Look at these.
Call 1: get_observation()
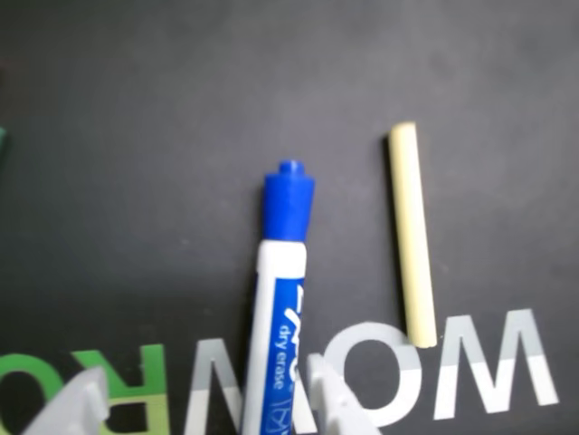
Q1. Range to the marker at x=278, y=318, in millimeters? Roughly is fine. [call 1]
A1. 102 mm

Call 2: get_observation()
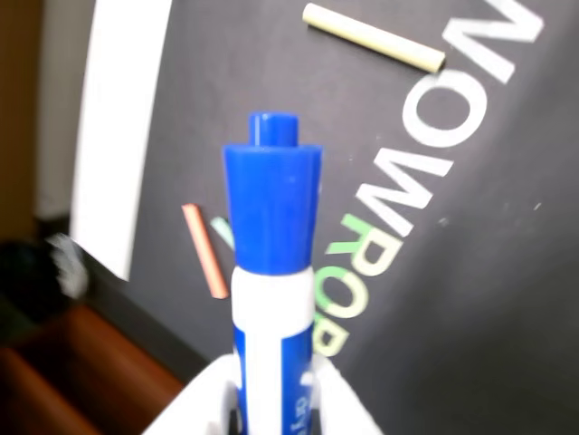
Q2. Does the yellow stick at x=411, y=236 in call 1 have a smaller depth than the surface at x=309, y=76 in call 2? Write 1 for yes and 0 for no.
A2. 1

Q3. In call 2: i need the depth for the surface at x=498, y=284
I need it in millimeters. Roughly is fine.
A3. 179 mm

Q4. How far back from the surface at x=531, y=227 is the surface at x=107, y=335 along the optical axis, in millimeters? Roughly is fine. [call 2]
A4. 174 mm

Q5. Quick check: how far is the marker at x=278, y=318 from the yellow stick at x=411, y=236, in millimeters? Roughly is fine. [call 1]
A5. 55 mm

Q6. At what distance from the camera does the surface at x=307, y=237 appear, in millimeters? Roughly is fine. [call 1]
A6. 119 mm

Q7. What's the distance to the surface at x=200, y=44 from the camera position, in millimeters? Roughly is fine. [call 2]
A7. 219 mm

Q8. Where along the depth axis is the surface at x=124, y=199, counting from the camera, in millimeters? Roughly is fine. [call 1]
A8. 118 mm

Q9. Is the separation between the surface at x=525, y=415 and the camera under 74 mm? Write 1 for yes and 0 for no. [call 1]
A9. 0

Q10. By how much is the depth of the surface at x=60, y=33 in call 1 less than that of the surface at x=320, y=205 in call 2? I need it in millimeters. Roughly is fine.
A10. 96 mm

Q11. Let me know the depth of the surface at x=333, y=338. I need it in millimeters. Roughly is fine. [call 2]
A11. 235 mm

